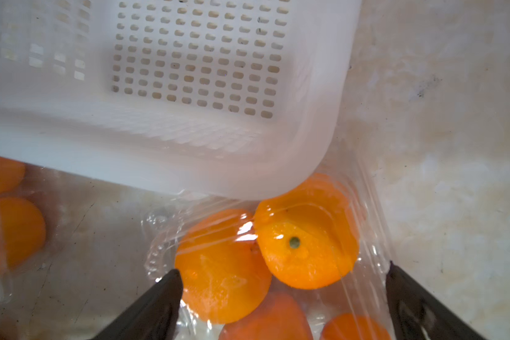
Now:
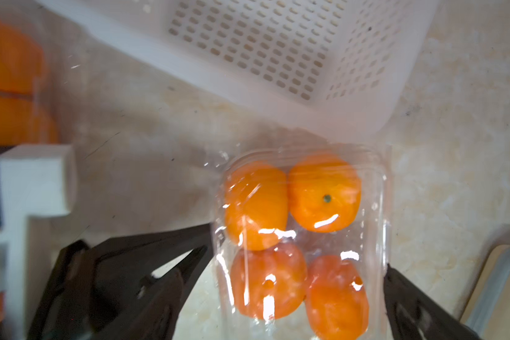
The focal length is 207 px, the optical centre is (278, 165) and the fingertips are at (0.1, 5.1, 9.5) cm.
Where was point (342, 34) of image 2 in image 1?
[296, 21]
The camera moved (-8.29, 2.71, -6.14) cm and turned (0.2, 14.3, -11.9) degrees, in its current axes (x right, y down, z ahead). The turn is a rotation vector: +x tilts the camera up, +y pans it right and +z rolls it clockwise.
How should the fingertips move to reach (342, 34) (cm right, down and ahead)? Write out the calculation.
Same point in image 1: (296, 21)
Lens distortion: small
With the camera's turn undone = (296, 21) rotated by (-0.2, -14.3, 11.9) degrees = (274, 25)
Shift in x = 274 − 342 = -68 px
Pixels from centre = 274 − 278 = -4 px
Depth = (focal length × move right − pixels from centre × move ahead) ÷ shift = (207 × (-8.29) − (-4) × (-6.14)) ÷ (-68) = (-1716.03 − 24.56) ÷ (-68) = -1740.59 ÷ (-68) = 25.6 cm
Right of the camera ≈ 7.9 cm
Down from the camera ≈ -15.1 cm
From the fingertips = (right, down, depth) − fingertips = (7.9, -15.1, 25.6) − (0.1, 5.1, 9.5) = (7.8, -20.2, 16.1) cm
Between the fingers? no
